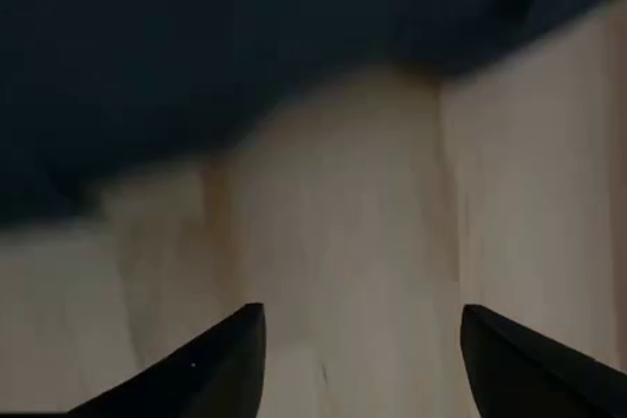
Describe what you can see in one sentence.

A blurry view of a pale, wood-like surface with a large dark shape across the top and two black gripper fingers at the bottom.

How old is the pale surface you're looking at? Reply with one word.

Unknown

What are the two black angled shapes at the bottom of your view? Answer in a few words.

My gripper's fingers

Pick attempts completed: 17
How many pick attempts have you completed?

I have completed 17 pick attempts.

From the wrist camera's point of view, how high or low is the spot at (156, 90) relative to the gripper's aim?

Up: 5.1 centimetres.

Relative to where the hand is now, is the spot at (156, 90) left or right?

Left.

